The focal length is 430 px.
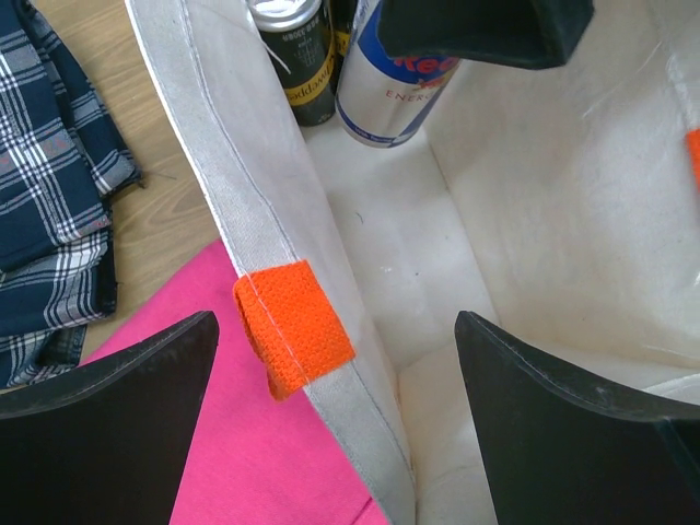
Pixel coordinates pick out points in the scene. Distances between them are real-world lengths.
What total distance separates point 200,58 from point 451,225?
0.26 m

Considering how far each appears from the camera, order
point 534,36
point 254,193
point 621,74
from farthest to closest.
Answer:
point 621,74 > point 254,193 > point 534,36

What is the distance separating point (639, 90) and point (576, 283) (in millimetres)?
106

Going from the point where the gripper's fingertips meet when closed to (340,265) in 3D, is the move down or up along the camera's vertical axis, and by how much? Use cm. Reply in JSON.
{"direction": "up", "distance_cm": 2.0}

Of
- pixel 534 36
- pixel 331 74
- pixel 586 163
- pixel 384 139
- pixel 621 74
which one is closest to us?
pixel 534 36

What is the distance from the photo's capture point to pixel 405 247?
1.241 ft

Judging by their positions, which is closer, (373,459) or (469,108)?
(373,459)

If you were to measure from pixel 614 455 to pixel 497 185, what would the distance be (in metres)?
0.27

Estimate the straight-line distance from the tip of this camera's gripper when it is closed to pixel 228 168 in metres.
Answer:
0.07

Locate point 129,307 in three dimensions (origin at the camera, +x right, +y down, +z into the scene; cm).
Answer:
(-19.7, 3.5, 37.6)

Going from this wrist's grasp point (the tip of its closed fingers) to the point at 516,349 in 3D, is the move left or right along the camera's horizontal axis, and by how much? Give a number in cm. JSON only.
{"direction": "right", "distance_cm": 4.7}

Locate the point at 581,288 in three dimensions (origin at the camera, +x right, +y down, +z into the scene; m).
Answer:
(0.126, 0.011, 0.234)

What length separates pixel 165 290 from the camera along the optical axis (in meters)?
0.34

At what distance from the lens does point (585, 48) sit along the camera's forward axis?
0.19m

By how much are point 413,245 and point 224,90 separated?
0.24 m

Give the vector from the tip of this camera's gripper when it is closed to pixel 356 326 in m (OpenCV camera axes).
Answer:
(0.008, 0.004, 0.019)

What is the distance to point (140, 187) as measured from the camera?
39.2 centimetres

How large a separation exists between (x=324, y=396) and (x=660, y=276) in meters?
0.15

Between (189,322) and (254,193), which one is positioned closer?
(189,322)

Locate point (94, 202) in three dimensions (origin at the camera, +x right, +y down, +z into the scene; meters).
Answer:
(-0.216, -0.054, 0.355)

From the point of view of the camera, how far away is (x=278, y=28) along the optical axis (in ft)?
0.85

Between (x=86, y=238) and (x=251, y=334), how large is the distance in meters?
0.31

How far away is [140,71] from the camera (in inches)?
16.22

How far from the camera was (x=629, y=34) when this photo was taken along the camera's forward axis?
167mm

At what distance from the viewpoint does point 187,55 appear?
0.16 m

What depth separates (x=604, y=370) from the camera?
0.20m
